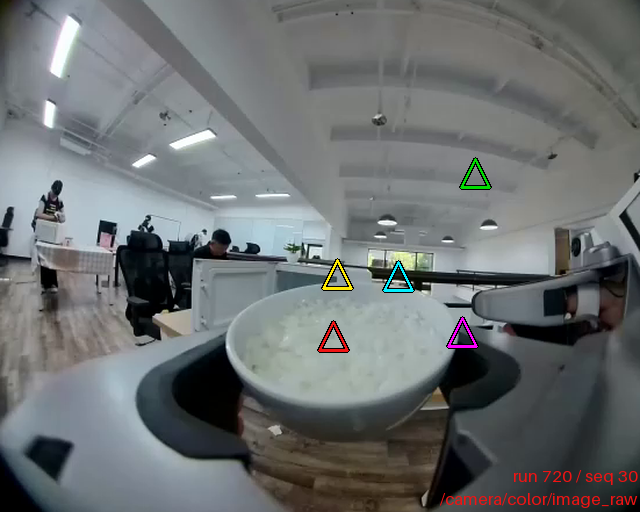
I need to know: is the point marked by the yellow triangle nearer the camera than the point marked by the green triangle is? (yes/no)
Yes
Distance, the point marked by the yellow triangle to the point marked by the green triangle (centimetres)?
502.7 centimetres
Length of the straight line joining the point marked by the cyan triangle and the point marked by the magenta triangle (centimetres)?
114.2 centimetres
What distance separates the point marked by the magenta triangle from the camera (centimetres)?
6.7 centimetres
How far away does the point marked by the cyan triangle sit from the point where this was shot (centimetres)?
110.7 centimetres
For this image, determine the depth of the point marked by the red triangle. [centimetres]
9.8 centimetres
